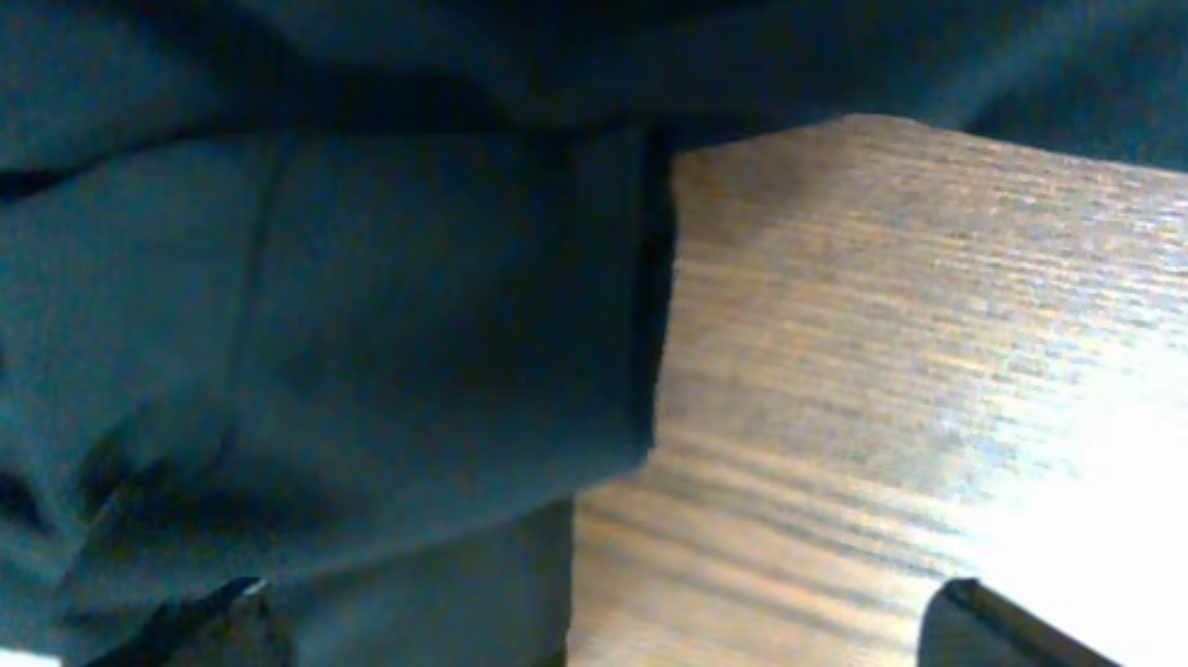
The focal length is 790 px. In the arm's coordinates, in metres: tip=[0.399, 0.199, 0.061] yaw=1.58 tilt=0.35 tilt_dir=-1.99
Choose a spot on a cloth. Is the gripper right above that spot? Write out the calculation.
Cloth: at (260, 139)
Going straight down, the gripper lands at: (713, 415)
Error right in the picture: about -0.084 m
Error up in the picture: about 0.054 m
Picture right, in the arm's axes = (cos(yaw), sin(yaw)) = (cos(1.58), sin(1.58)) = (-0.009, 1.000)
Picture up, in the arm's axes = (-sin(yaw), cos(yaw)) = (-1.000, -0.009)
Move = error right * picture right + error up * picture up = -0.084 * (-0.009, 1.000) + 0.054 * (-1.000, -0.009) = (-0.053, -0.084) m
Goal = tip + move = (0.399, 0.199) + (-0.053, -0.084) = (0.346, 0.115) m
Distance to move = sqrt((-0.053)^2 + (-0.084)^2) = 0.099 m
Lined up (within 0.02 m)? 0.099 >= 0.02, so no
